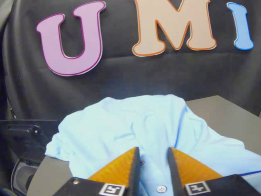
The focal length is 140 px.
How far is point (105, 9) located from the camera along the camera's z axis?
367 mm

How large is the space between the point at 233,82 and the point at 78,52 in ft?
2.147

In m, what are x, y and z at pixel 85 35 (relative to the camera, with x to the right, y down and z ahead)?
(-0.166, -0.239, 0.407)

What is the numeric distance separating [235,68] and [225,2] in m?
0.361

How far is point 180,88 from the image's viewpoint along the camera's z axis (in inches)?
19.10

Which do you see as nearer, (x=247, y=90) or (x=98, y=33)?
(x=98, y=33)

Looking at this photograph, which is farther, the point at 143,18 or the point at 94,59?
the point at 94,59

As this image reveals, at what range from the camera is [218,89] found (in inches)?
19.21

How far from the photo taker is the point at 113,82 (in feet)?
1.581

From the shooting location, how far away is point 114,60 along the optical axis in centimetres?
44.8

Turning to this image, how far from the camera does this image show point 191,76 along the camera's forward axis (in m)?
0.465

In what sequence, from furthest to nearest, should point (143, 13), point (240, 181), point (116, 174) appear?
point (143, 13) → point (116, 174) → point (240, 181)

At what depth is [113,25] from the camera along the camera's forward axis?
391mm

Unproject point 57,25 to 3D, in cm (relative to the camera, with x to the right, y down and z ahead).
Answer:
(-29.6, -30.1, 38.8)

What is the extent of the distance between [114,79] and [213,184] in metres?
0.455

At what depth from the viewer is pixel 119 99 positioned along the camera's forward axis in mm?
506

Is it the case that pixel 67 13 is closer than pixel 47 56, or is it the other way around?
pixel 67 13

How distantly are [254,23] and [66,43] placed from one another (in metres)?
0.874

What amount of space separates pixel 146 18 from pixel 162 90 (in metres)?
0.295

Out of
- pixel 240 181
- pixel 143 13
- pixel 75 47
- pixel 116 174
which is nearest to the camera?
pixel 240 181

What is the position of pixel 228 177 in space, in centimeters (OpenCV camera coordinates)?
(6.0, 6.3, 5.7)

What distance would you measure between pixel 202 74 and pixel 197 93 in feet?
0.291

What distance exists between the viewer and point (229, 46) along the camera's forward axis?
414 mm
